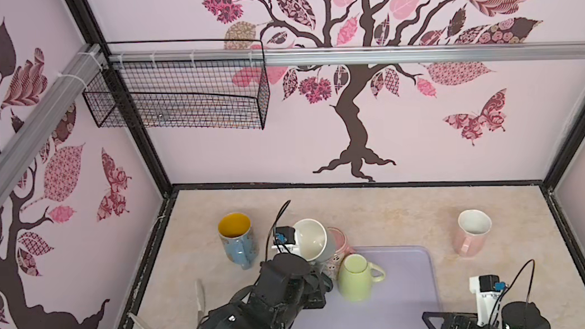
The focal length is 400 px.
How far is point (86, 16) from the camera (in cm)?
85.1
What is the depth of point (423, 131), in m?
1.147
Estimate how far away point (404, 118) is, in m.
1.122
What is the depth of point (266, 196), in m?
1.228
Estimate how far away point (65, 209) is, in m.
0.836
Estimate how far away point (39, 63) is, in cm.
75.8
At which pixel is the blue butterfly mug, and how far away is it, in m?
(239, 241), 0.984 m
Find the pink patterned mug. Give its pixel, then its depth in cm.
(469, 236), 98.7 cm
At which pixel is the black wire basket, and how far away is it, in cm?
(185, 84), 96.4 cm
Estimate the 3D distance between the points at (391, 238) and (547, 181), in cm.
54.1
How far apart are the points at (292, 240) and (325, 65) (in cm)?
51.6
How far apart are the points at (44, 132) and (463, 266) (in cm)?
95.4
